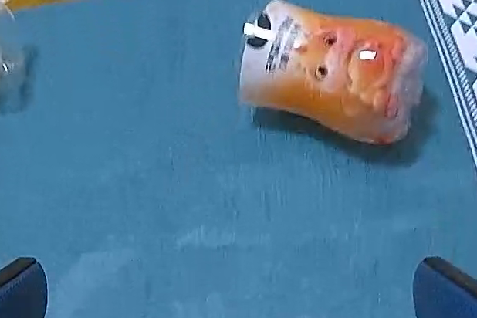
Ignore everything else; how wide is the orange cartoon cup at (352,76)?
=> About 0.052 m.
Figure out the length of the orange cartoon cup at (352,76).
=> About 0.089 m.
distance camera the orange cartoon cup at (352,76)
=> About 0.258 m.
